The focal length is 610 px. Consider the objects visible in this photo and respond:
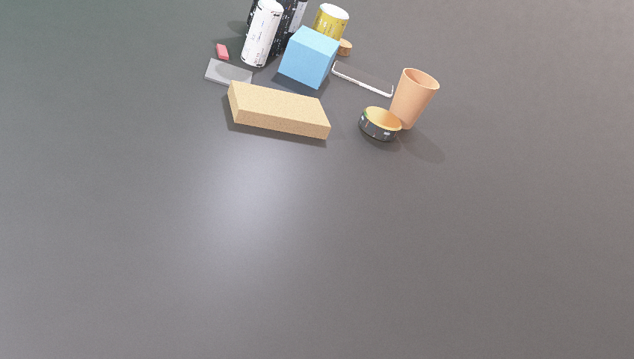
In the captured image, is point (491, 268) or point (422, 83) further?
point (422, 83)

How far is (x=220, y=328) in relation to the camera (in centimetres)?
68.7

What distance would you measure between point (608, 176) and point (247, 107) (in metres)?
0.974

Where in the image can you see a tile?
(226, 72)

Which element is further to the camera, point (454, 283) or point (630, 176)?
point (630, 176)

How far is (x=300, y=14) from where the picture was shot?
1.377 meters

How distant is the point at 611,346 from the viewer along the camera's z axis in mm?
936

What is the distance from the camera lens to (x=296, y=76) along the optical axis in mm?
1289

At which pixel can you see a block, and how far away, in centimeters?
[222, 51], 124.9 centimeters

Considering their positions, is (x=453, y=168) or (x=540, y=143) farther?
(x=540, y=143)

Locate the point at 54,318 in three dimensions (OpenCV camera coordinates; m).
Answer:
(-0.268, 0.143, 0.619)

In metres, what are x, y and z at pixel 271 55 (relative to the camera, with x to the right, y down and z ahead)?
(-0.102, -0.275, 1.347)

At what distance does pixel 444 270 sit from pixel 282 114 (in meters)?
0.395

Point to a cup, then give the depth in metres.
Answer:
[413,96], 1.243 metres

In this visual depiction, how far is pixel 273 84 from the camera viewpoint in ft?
4.056

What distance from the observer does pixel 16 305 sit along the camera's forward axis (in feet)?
2.019

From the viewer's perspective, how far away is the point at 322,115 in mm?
1139

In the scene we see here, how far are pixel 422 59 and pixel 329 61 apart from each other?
0.537 m

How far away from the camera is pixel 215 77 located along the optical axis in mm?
1159

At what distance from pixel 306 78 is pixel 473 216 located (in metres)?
0.455

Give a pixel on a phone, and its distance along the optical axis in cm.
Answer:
[362,78], 141.5 cm
